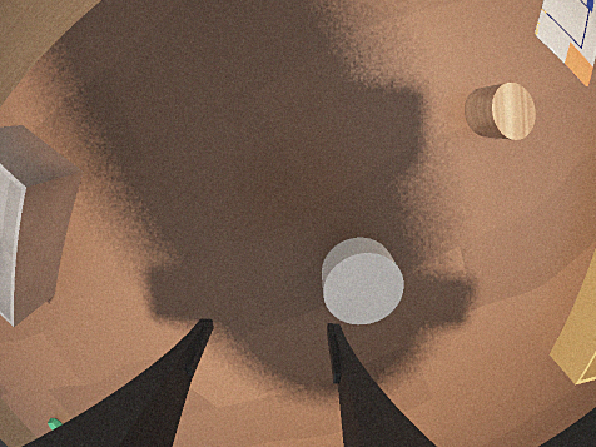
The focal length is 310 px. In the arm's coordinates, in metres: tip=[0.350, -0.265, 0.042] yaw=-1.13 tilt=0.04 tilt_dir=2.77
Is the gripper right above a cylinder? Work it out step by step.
Cylinder: pixel (361, 281)
Going straight down, the gripper lands at: (280, 268)
Error right in the picture ~ 0.040 m
Error up in the picture ~ 0.004 m
Picture right, in the arm's axes = (cos(yaw), sin(yaw)) = (cos(-1.13), sin(-1.13)) = (0.427, -0.904)
Picture up, in the arm's axes = (-sin(yaw), cos(yaw)) = (0.904, 0.427)
Move = error right * picture right + error up * picture up = 0.040 * (0.427, -0.904) + 0.004 * (0.904, 0.427) = (0.021, -0.034) m
New position = tip + move = (0.350, -0.265) + (0.021, -0.034) = (0.371, -0.299) m
Distance to move = sqrt(0.021**2 + (-0.034)**2) = 0.040 m
Lined up (within 0.02 m)? 0.040 >= 0.02, so no
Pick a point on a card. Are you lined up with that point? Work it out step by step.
Card: pixel (569, 19)
Going straight down, the gripper lands at: (280, 268)
Error right in the picture ~ 0.177 m
Error up in the picture ~ 0.163 m
Picture right, in the arm's axes = (cos(yaw), sin(yaw)) = (cos(-1.13), sin(-1.13)) = (0.427, -0.904)
Picture up, in the arm's axes = (-sin(yaw), cos(yaw)) = (0.904, 0.427)
Move = error right * picture right + error up * picture up = 0.177 * (0.427, -0.904) + 0.163 * (0.904, 0.427) = (0.223, -0.090) m
New position = tip + move = (0.350, -0.265) + (0.223, -0.090) = (0.573, -0.355) m
Distance to move = sqrt(0.223**2 + (-0.090)**2) = 0.240 m
Lined up (within 0.02 m)? 0.240 >= 0.02, so no
